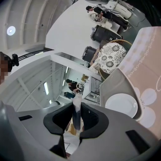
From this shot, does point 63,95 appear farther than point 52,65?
Yes

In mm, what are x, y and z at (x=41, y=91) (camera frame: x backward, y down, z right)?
(-2194, 662, -2246)

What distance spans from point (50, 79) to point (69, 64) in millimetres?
1984

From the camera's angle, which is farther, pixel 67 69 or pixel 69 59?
pixel 67 69

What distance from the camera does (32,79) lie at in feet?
4.471

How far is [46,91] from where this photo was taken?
2.296m

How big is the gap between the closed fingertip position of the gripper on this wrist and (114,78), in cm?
30.9

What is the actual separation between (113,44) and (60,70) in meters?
4.051

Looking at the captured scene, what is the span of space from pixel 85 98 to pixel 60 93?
4.363 m

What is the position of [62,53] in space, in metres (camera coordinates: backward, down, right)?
(-2.482, -1.596, -1.076)

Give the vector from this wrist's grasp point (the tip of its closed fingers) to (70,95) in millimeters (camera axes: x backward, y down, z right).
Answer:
(-4200, 1364, -873)

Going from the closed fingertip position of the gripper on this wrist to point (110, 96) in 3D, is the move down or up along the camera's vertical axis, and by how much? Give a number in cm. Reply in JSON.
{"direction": "down", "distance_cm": 4.7}

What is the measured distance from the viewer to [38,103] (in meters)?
1.983

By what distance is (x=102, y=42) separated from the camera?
1130 mm

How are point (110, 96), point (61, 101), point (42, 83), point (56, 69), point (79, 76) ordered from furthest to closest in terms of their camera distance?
point (79, 76)
point (61, 101)
point (56, 69)
point (42, 83)
point (110, 96)

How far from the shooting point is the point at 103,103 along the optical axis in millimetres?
289

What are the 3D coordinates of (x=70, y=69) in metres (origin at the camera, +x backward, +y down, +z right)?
(-5.293, -1.290, -1.128)

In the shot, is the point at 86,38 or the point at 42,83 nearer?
the point at 86,38

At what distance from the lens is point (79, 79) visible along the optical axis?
5.883m

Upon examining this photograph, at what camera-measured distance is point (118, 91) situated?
0.219 m

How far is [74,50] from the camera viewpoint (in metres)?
2.196

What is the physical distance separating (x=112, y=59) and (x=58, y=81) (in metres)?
4.560

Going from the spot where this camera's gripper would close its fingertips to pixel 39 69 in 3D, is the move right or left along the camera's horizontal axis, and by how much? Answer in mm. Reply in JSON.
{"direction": "left", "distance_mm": 1749}

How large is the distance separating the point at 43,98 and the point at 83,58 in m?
3.432

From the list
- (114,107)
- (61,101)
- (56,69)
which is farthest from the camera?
(61,101)

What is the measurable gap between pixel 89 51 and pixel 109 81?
5.084 feet

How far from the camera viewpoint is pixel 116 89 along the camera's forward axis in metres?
0.242
